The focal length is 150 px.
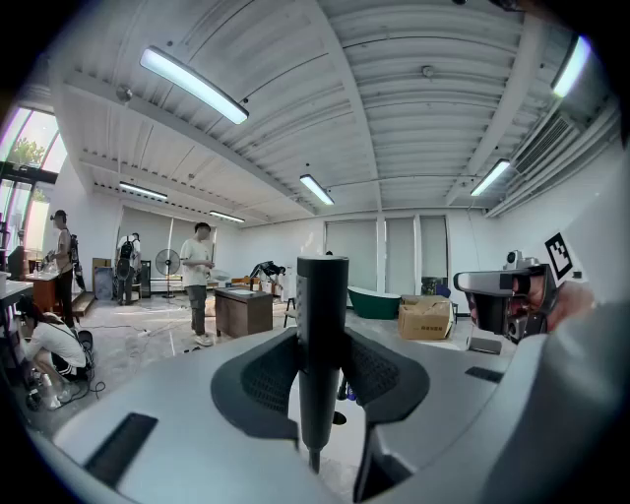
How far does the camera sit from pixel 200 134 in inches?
55.38

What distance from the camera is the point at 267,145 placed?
6.265 feet

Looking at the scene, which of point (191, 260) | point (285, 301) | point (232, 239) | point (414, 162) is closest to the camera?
point (191, 260)

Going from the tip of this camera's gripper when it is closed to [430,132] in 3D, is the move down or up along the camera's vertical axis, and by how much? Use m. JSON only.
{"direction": "up", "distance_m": 1.659}

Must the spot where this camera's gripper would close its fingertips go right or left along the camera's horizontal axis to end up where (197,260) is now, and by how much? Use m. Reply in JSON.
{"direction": "left", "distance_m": 1.647}

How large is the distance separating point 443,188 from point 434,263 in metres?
1.871

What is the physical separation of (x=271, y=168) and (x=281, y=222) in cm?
281.8

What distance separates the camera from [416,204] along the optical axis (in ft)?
10.851

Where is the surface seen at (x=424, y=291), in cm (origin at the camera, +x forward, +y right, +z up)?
(336.0, 279.6, -99.2)

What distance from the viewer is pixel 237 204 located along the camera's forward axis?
413.4 centimetres

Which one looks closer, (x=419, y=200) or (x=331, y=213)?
(x=419, y=200)

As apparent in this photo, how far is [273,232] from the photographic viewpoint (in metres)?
5.368

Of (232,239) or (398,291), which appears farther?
(232,239)

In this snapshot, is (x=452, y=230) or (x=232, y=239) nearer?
(x=452, y=230)

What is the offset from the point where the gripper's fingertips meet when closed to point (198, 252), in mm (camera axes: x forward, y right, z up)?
(1689, -1701, 74)

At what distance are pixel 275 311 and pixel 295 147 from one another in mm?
3550

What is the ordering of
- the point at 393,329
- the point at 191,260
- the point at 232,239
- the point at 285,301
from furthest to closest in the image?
1. the point at 232,239
2. the point at 285,301
3. the point at 393,329
4. the point at 191,260

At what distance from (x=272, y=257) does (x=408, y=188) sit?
463.7cm

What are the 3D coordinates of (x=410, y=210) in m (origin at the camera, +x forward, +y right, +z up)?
(3.582, 2.526, 1.188)

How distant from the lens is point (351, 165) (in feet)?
7.823

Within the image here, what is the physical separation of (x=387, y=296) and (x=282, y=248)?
3.637m

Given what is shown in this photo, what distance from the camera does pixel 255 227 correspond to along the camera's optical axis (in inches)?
226.18

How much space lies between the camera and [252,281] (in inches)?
87.55

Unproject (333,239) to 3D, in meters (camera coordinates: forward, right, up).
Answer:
(4.547, 0.481, 0.438)

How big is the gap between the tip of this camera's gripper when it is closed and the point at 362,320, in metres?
3.484

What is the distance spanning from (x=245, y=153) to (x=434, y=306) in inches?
156.30

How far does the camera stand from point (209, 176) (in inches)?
101.75
